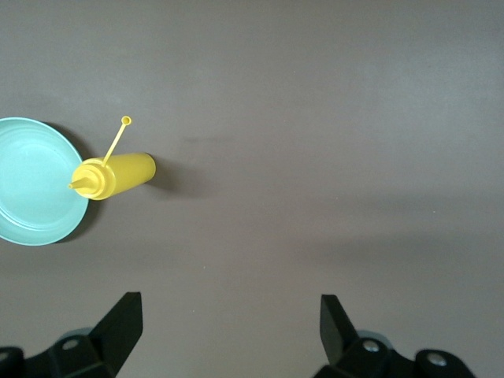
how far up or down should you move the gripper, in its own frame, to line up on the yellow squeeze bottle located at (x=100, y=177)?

Up 5.4 cm

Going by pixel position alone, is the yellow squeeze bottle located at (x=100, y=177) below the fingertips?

No

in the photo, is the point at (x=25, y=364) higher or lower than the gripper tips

Lower

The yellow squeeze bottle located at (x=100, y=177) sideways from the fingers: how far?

Left 15.6 cm

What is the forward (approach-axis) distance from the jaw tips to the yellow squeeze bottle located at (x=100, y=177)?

17.7 cm

